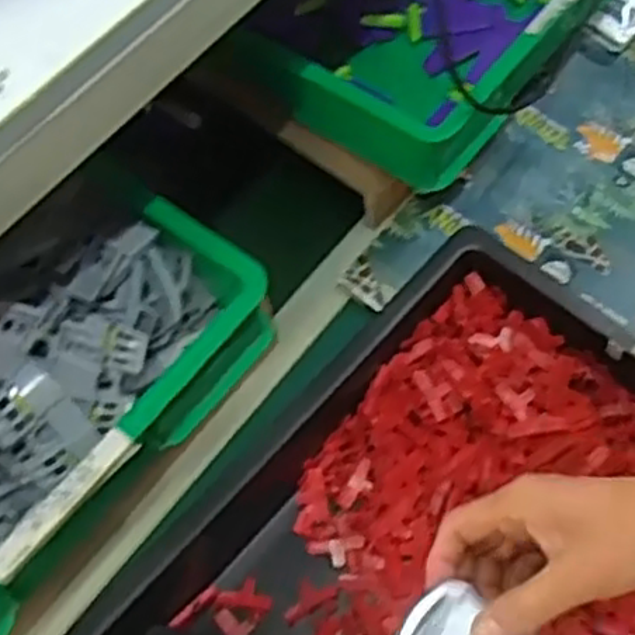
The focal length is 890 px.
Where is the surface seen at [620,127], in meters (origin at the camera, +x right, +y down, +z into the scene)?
(0.291, -0.183, 0.823)

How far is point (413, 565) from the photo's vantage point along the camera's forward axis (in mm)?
640

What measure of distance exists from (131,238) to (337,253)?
223 mm

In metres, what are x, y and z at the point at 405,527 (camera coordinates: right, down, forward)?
(0.065, 0.150, 0.649)

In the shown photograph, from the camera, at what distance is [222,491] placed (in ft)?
2.213

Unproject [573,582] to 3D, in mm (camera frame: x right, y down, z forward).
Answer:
(120, 123, 413)

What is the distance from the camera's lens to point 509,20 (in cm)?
78.5

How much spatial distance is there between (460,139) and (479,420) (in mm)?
213

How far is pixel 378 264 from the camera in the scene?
2.473 feet

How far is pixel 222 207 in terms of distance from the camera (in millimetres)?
909

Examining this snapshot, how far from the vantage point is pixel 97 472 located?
535mm

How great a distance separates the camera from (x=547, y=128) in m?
0.821

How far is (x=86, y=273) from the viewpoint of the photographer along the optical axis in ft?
1.934

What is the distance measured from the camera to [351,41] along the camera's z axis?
0.785m
